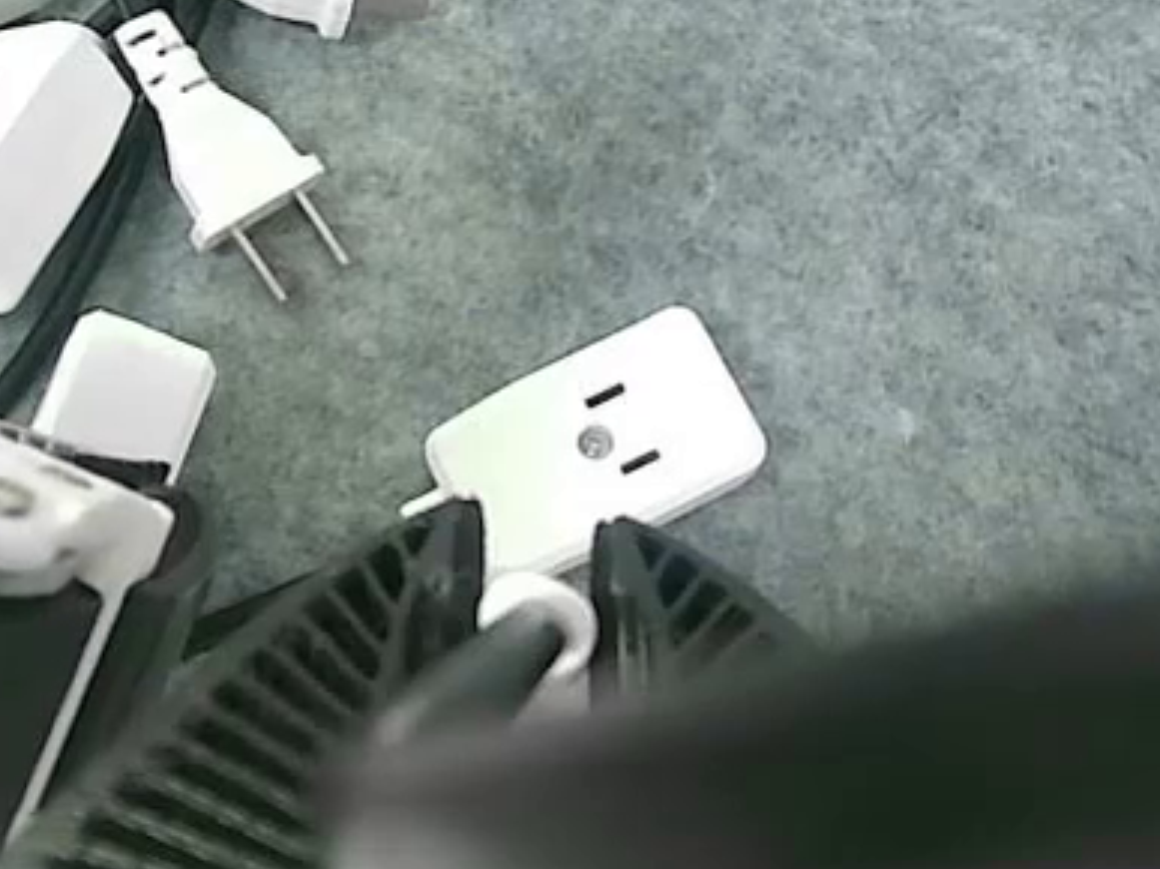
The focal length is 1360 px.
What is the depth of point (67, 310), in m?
0.231
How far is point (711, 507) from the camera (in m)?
0.237
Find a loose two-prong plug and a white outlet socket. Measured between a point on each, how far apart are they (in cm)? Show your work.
Loose two-prong plug: pixel (229, 154), depth ≈ 22.9 cm
White outlet socket: pixel (594, 438), depth ≈ 21.8 cm
Offset across the image ≈ 7.7 cm
Depth offset = 22.9 − 21.8 = 1.1 cm
Straight-line distance = √(offset across the image² + depth offset²) = √(7.7² + 1.1²) = 7.8 cm
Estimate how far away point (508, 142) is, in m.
0.256
